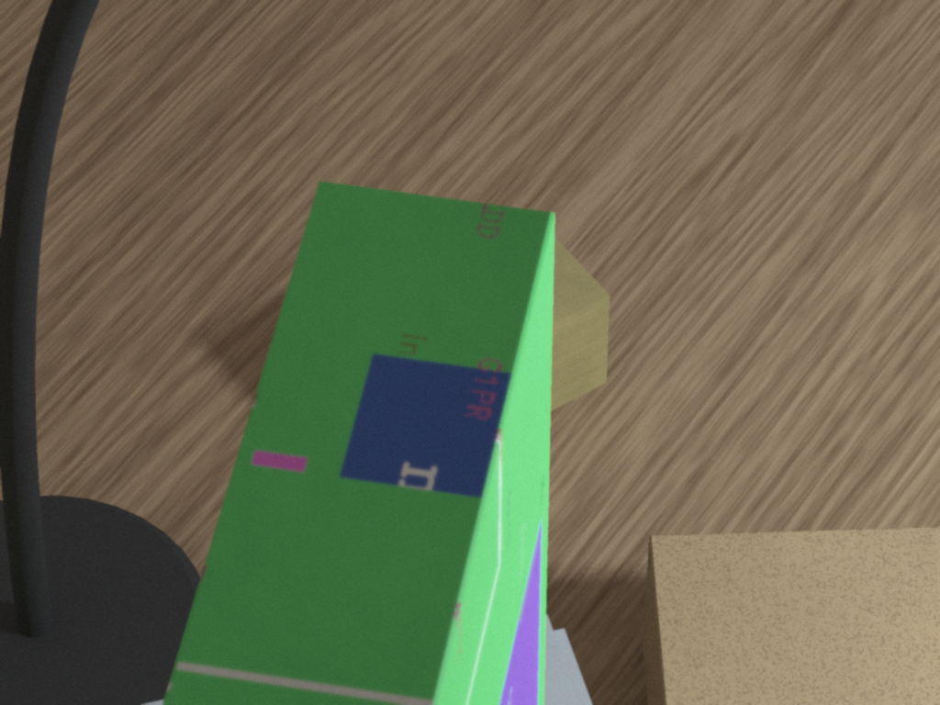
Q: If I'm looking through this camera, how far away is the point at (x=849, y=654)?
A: 4.5 ft
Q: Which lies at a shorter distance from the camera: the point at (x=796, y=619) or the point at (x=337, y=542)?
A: the point at (x=337, y=542)
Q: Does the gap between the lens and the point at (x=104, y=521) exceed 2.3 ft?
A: yes
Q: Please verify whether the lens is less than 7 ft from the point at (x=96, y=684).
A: yes
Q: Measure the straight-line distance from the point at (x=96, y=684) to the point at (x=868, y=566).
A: 1.0 ft
